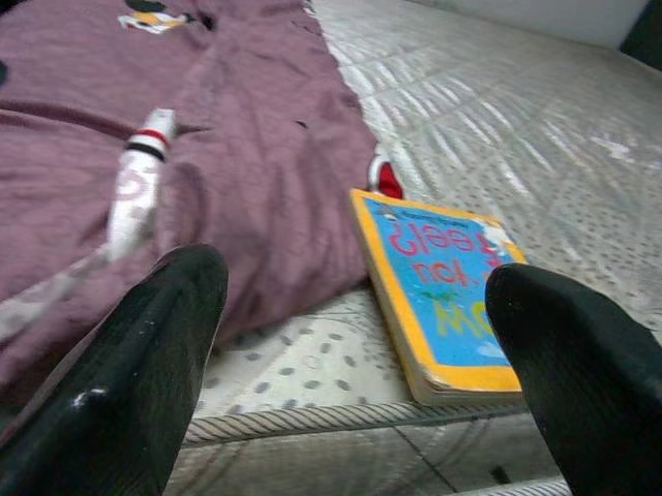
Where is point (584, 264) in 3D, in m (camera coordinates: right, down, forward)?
(0.244, 0.016, 0.405)

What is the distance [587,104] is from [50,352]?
40.10 inches

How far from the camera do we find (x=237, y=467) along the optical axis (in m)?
0.209

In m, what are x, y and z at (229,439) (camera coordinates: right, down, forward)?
(-0.052, 0.095, 0.207)

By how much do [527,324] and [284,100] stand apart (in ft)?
1.397

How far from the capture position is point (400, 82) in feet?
2.268

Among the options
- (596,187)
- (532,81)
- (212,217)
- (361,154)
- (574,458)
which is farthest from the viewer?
(532,81)

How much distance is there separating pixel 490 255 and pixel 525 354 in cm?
28.6

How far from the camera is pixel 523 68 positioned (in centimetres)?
100.0

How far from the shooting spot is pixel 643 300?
0.381 m

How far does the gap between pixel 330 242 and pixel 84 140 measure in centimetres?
20.8

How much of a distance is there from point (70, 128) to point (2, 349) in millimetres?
223

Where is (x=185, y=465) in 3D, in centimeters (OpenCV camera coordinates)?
(-7.1, 10.4, 20.0)

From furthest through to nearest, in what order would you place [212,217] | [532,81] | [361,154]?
[532,81], [361,154], [212,217]

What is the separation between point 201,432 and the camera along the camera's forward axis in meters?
0.204

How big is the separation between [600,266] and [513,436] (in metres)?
0.233

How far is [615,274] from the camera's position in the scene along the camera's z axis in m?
0.403

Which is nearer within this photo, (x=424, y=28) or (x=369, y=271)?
(x=369, y=271)

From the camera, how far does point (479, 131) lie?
0.602m

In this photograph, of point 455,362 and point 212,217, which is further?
point 455,362

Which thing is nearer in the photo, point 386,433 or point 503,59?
point 386,433

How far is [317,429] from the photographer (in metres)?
0.221

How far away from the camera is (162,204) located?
18.5 cm
